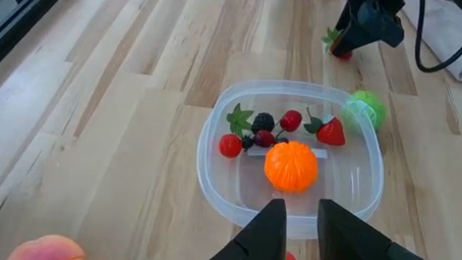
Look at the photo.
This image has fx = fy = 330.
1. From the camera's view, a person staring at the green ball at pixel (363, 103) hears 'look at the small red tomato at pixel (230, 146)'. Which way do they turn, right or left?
left
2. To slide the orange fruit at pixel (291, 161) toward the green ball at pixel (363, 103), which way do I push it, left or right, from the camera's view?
right
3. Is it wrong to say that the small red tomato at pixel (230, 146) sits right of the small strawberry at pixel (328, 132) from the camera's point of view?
yes
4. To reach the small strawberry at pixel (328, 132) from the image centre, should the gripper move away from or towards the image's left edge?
away from
